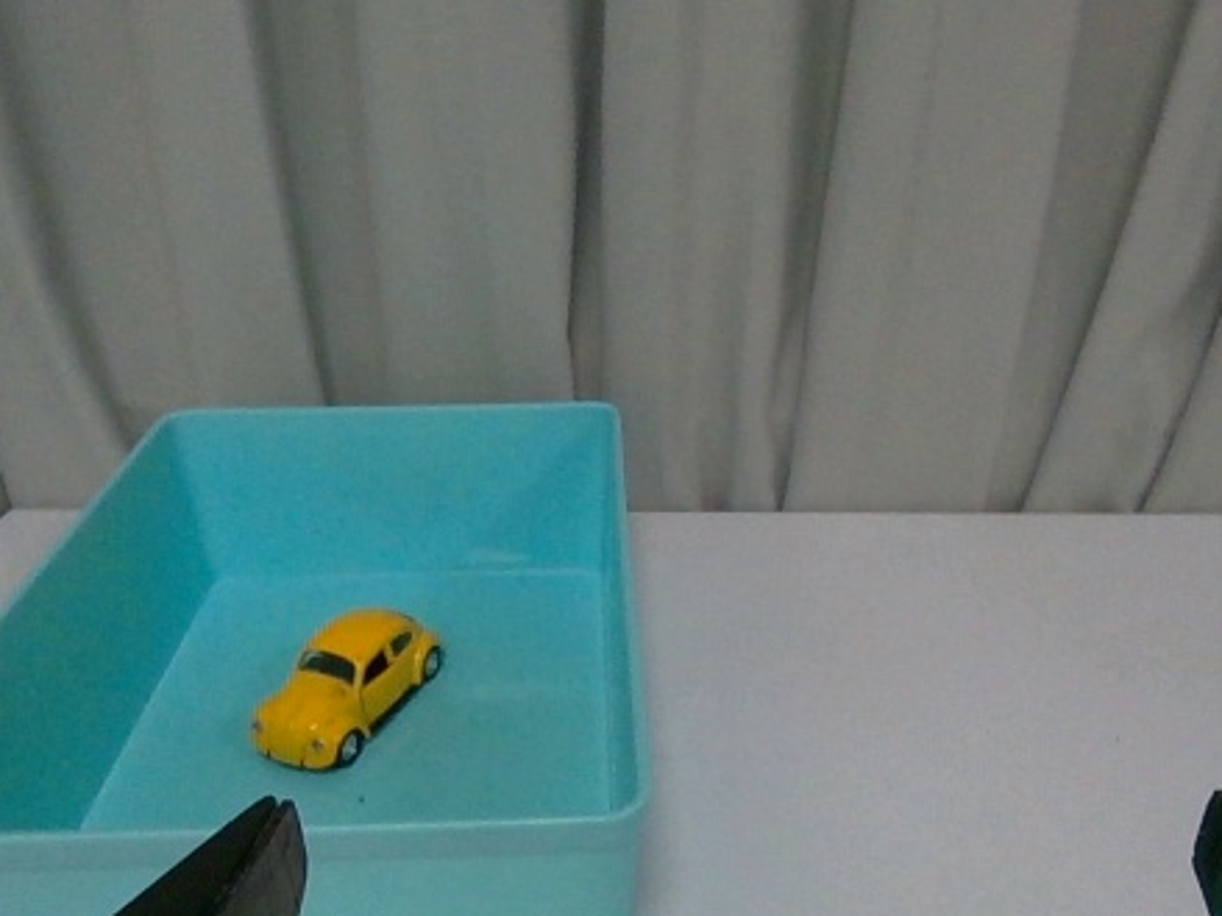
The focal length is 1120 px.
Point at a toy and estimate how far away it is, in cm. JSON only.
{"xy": [360, 669], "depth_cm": 47.3}
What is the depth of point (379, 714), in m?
0.496
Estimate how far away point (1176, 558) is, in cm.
67.3
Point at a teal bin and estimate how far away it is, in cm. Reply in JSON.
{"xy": [73, 758], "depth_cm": 44.7}
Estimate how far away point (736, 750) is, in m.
0.507
